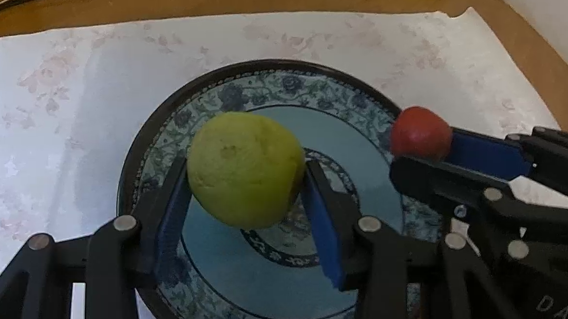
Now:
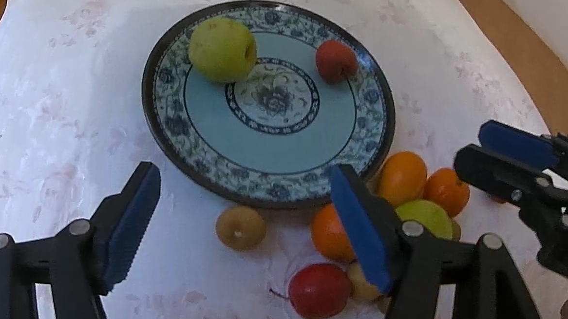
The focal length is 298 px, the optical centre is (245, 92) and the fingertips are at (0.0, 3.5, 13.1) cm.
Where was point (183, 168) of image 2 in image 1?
out of view
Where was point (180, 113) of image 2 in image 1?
[176, 249]
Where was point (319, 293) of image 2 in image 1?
out of view
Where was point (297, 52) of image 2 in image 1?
[328, 135]
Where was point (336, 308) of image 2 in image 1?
out of view
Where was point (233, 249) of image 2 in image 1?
out of view
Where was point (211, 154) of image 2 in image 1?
[222, 305]
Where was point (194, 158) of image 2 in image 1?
[199, 316]
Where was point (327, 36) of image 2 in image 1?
[364, 106]
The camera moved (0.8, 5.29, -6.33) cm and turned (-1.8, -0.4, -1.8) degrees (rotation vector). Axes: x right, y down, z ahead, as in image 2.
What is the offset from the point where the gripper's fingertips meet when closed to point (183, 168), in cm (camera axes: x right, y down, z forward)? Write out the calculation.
Match in image 1: out of view, so can't triangulate
Depth by eye ≈ 15.1 cm
Right of the camera ≈ -3.3 cm
Down from the camera ≈ 4.0 cm
Offset = (right, down, depth) - fingertips = (-3.3, 4.0, 15.1) - (0.0, 3.5, 13.1) = (-3.3, 0.5, 2.0) cm
Would closing now pinch that exact spot? no
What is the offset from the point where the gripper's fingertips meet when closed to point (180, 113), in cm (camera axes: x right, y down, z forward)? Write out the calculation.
Match in image 1: (176, 249)
Lens distortion: too large to triangulate
Depth by eye ≈ 18.6 cm
Right of the camera = (x - centre x) * depth / focal length = (180 - 245) * 18.6 / 298 = -4.1 cm
Down from the camera = (y - centre y) * depth / focal length = (113 - 92) * 18.6 / 298 = 1.3 cm
Offset = (right, down, depth) - fingertips = (-4.1, 1.3, 18.6) - (0.0, 3.5, 13.1) = (-4.1, -2.2, 5.5) cm
Would closing now pinch that exact spot? no
